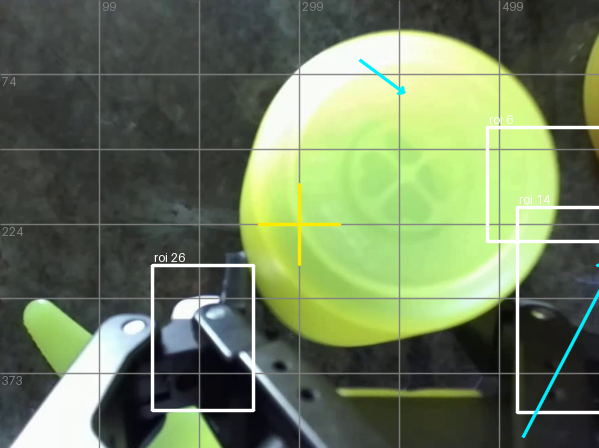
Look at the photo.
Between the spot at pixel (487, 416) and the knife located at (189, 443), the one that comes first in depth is the spot at pixel (487, 416).
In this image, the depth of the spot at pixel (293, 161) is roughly 9 cm.
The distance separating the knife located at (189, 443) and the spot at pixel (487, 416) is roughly 10 cm.
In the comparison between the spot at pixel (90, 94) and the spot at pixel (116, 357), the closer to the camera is the spot at pixel (116, 357).
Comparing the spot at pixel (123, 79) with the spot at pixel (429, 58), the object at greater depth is the spot at pixel (123, 79).
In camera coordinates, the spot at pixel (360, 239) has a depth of 9 cm.
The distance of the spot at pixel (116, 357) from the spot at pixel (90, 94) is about 11 cm.
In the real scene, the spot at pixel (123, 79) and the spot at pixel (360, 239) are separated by 13 cm, point to point.
